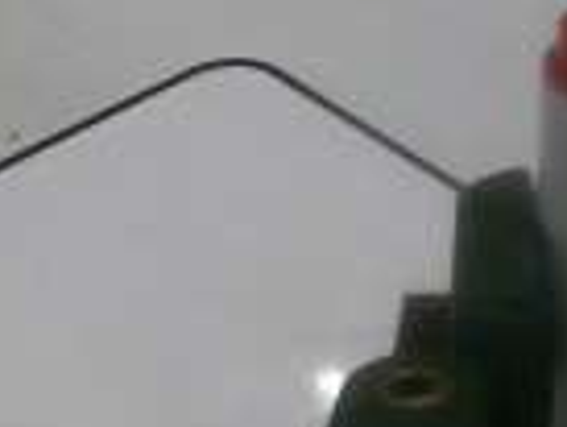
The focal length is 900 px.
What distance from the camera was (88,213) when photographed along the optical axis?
0.24 meters

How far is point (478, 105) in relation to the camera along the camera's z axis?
266mm

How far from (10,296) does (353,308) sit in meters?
0.08

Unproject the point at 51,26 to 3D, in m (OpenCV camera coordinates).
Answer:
(-0.072, -0.060, 0.318)

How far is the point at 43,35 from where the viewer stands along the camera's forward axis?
31.5cm

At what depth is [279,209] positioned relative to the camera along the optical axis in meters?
0.24

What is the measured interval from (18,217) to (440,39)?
0.14 meters

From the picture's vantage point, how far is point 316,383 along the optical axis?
197mm

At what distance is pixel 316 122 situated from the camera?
26.3 cm

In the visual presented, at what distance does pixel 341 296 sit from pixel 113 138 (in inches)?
3.49

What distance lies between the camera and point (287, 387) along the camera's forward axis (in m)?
0.20

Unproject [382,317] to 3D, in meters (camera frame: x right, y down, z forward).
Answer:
(0.023, 0.024, 0.207)

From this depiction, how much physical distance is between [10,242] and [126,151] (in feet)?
0.13

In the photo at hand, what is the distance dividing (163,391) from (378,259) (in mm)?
58

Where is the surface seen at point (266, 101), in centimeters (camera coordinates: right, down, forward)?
(-0.3, -3.3, 27.3)

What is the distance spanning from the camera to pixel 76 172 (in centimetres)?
25.8

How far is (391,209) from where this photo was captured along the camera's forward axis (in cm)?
23.3
